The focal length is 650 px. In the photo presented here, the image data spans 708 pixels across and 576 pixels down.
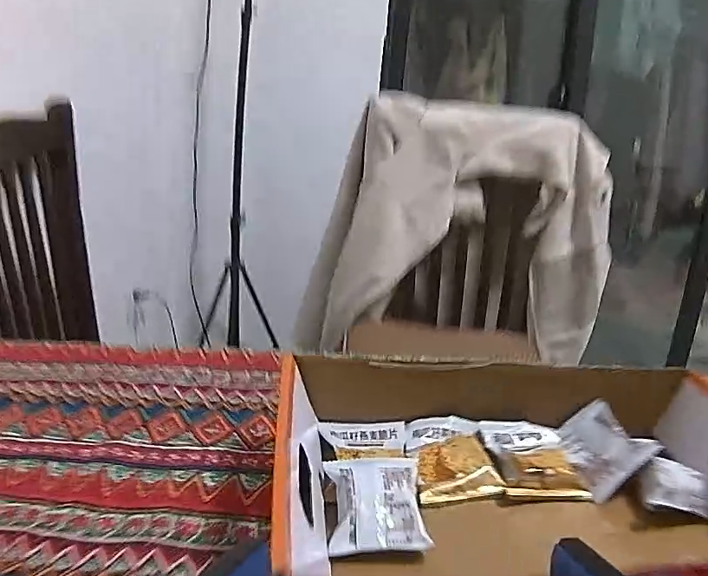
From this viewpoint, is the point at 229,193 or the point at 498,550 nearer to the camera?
the point at 498,550

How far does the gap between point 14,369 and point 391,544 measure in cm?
41.2

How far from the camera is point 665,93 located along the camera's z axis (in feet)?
7.206

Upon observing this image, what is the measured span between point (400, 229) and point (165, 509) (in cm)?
89.9

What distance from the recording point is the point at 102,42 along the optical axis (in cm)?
112.8

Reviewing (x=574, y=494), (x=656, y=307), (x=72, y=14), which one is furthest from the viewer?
(x=656, y=307)

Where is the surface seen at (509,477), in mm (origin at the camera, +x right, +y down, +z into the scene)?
(107, 129, 424)

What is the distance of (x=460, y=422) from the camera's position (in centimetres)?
46.9

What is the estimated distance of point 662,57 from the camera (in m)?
2.160

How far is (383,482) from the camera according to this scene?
384mm

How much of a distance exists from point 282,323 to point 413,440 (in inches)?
57.65

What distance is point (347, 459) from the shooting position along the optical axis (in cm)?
42.5

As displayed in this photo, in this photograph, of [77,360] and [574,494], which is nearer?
[574,494]

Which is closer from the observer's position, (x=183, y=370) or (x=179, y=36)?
(x=183, y=370)

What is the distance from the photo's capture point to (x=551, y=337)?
128.4 centimetres

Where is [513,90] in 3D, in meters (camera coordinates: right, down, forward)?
(0.504, -0.658, 2.014)

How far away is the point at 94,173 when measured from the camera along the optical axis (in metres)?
1.173

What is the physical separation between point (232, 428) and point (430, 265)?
85.2cm

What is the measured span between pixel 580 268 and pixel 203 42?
43.58 inches

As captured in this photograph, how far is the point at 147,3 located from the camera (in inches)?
51.37

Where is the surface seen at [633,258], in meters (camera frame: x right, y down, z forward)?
(1.071, -0.140, 2.341)

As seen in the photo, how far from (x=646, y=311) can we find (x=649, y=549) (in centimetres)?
211.9

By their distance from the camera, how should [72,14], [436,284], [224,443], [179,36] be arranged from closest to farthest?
[224,443] → [72,14] → [436,284] → [179,36]
